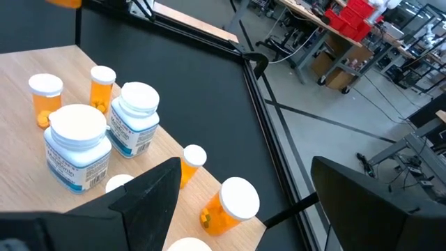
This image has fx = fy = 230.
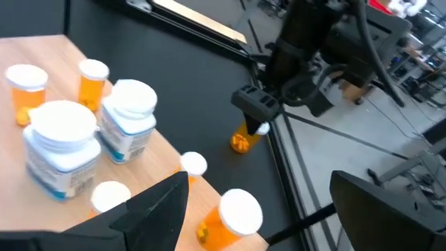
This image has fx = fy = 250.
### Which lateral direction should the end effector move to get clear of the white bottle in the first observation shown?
Right.

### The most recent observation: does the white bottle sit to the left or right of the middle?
Left.

